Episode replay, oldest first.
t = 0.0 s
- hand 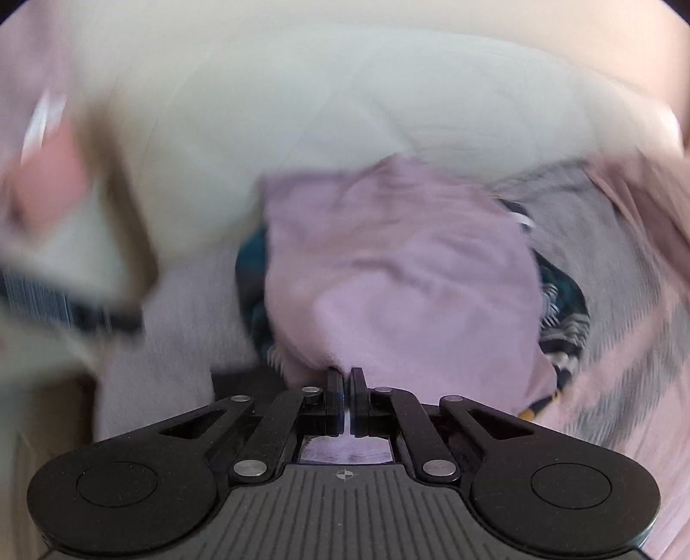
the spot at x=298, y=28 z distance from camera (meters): 0.346
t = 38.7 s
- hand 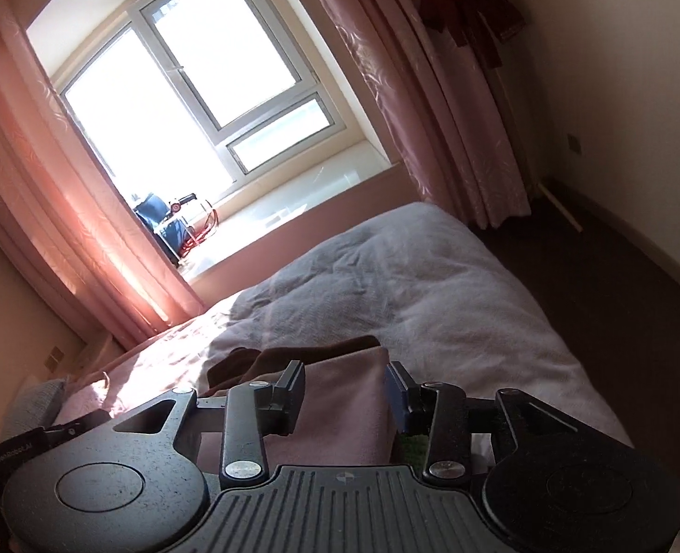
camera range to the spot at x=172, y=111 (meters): 1.883
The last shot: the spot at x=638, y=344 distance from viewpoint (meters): 0.772
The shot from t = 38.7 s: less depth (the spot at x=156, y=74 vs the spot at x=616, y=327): spot at x=616, y=327
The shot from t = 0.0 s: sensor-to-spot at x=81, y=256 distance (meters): 0.368
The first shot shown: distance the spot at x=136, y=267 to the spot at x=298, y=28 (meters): 0.541
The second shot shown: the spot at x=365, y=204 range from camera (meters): 1.510
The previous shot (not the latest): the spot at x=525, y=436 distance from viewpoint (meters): 0.067
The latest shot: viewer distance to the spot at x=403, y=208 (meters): 0.889
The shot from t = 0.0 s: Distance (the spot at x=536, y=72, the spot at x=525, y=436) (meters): 0.700
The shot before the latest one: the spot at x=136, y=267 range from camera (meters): 0.566
